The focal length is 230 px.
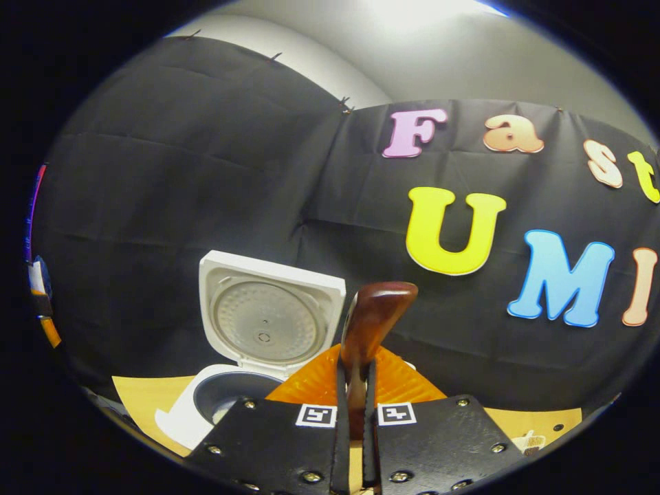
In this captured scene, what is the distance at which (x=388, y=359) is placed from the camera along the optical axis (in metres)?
0.107

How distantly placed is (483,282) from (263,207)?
1027mm

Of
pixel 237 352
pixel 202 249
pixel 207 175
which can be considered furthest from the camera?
pixel 202 249

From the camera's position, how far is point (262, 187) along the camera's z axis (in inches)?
41.61

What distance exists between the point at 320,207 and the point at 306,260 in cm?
27.0

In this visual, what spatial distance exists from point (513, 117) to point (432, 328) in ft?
3.435

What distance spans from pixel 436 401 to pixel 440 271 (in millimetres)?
662

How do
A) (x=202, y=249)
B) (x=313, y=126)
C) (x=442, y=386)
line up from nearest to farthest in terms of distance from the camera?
(x=442, y=386) < (x=202, y=249) < (x=313, y=126)

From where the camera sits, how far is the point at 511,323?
0.459m

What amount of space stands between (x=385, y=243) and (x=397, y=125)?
629 mm

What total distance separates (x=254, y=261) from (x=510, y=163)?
33.69 inches

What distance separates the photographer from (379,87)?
6.554 feet

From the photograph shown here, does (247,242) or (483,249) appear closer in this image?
(483,249)

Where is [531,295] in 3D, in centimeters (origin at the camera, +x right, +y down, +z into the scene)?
(58.9, 16.4, 43.5)

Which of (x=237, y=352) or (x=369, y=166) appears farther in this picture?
(x=369, y=166)

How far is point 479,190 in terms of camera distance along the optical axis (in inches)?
23.72

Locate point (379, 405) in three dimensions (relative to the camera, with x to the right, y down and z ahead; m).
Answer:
(0.017, 0.070, 0.063)

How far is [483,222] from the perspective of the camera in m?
0.579

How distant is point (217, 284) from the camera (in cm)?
32.9

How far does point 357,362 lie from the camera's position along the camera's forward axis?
102mm

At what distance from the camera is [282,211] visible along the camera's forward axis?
1096 mm

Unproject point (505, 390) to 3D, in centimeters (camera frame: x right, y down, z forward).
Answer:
(54.1, 52.7, 38.0)

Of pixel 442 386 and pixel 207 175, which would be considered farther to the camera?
pixel 207 175
